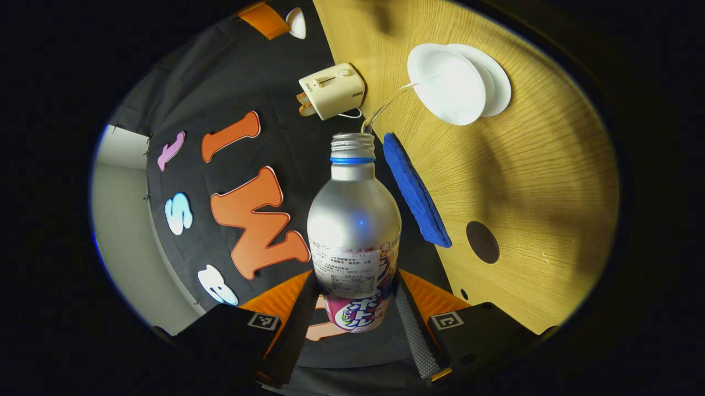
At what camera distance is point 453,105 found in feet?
0.32

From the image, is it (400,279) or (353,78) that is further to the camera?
(353,78)

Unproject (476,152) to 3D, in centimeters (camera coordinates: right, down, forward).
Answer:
(15.3, -6.9, 17.2)

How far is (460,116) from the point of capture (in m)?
0.10

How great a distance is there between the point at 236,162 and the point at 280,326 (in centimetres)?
64.4

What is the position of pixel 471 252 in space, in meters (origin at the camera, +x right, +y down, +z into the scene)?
(0.243, 0.120, 0.290)

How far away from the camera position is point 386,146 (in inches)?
17.42

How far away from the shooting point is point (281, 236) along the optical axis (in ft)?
1.64

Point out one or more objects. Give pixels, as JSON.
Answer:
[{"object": "water bottle", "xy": [353, 231]}]

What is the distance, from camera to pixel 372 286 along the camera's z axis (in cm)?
10.2

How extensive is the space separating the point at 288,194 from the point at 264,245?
203mm

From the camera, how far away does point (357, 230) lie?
90 millimetres

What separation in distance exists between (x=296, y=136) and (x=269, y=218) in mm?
321

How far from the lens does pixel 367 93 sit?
1.288ft

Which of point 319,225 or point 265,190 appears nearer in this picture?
point 319,225

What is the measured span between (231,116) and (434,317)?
0.78m

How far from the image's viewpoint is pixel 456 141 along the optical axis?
20.0 cm

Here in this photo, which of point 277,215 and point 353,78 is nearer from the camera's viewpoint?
point 353,78
